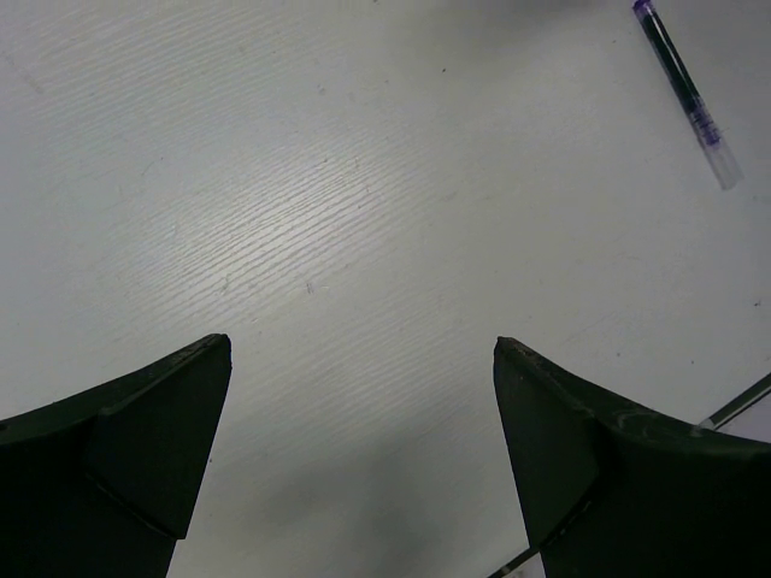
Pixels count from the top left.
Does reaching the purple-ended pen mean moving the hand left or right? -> right
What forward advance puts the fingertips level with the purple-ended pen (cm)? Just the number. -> 19.0
